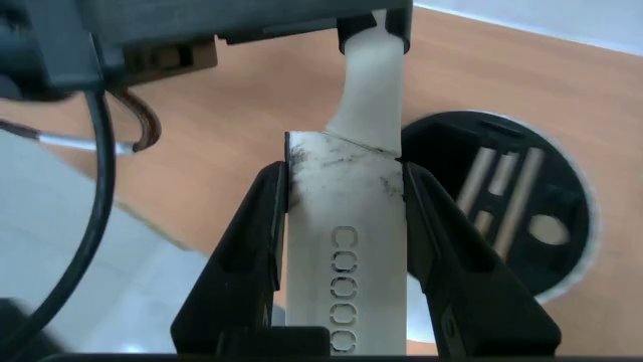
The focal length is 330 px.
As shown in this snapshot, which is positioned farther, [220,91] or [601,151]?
[220,91]

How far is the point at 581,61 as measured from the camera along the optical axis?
48.6 centimetres

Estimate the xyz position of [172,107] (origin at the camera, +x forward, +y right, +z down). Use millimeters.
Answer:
(572, -259, -130)

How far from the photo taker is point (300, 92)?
0.542 metres

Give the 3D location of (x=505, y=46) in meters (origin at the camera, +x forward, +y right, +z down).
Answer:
(0.527, 0.301, -0.218)

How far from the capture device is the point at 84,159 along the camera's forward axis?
0.526 m

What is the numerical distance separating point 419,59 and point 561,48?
214 millimetres

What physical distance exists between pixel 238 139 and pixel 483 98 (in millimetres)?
372

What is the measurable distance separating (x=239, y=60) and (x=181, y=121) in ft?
0.533

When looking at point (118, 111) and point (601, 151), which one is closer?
point (601, 151)

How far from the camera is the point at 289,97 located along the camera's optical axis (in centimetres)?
53.9

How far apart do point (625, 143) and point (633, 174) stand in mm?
47

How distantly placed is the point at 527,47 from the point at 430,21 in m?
0.168

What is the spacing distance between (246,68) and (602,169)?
1.810ft

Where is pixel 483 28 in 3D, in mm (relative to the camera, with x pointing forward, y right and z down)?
(556, 279, -261)

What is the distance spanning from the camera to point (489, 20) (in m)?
0.544

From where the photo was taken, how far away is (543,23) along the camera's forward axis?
19.95 inches

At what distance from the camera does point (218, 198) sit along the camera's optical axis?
1.490 ft

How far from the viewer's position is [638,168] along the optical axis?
1.273ft

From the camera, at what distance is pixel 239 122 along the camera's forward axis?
52.6cm

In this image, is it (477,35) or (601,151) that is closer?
(601,151)
